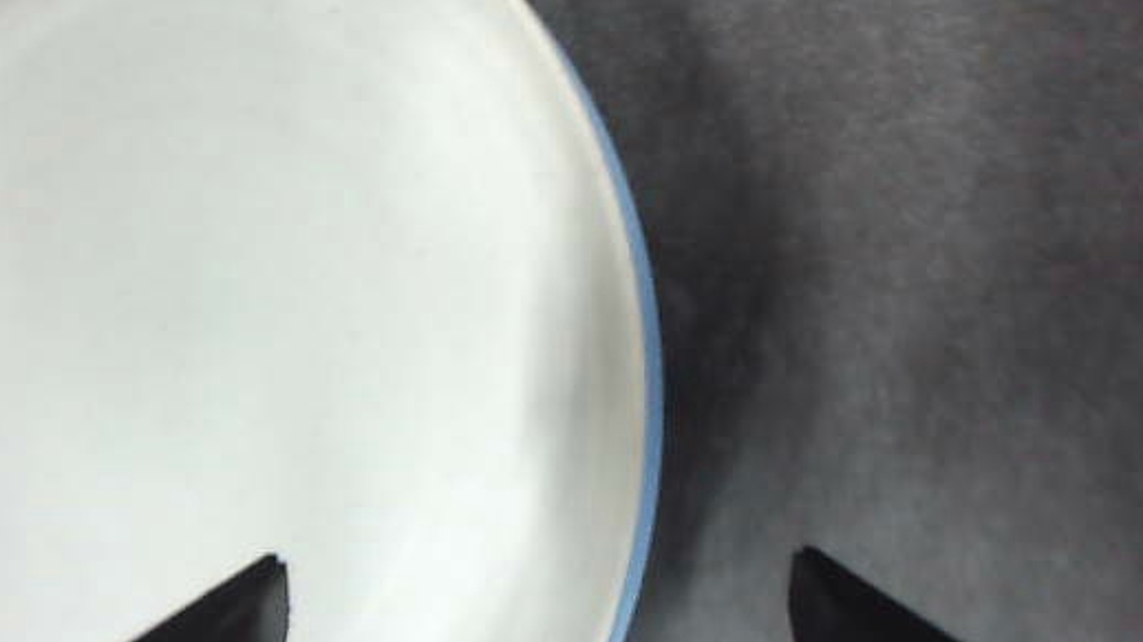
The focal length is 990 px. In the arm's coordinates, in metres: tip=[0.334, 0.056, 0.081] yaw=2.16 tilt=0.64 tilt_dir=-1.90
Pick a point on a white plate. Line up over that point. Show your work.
White plate: at (190, 307)
Spot straight below the gripper: (615, 566)
Gap right in the image ≈ -0.094 m
Gap up in the image ≈ 0.046 m
Image right, in the arm's axes = (cos(yaw), sin(yaw)) = (cos(2.16), sin(2.16)) = (-0.556, 0.831)
Image up, in the arm's axes = (-sin(yaw), cos(yaw)) = (-0.831, -0.556)
Move = gap right × image right + gap up × image up = -0.094 × (-0.556, 0.831) + 0.046 × (-0.831, -0.556) = (0.014, -0.104) m
Goal = tip + move = (0.334, 0.056) + (0.014, -0.104) = (0.348, -0.048) m
Length of the move = √(0.014² + (-0.104)²) = 0.105 m
Lined up before the move (within 0.02 m)? 0.105 ≥ 0.02, so no
